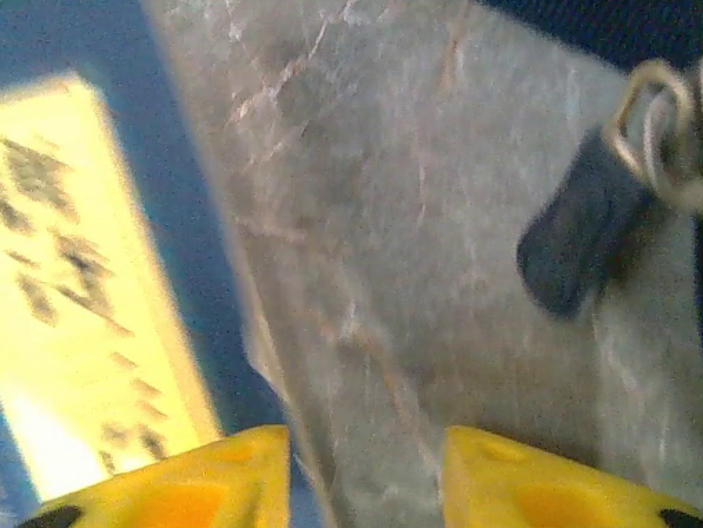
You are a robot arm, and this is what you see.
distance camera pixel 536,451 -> 7.9 cm
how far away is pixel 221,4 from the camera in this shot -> 11.8 cm
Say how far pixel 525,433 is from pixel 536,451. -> 0.8 cm
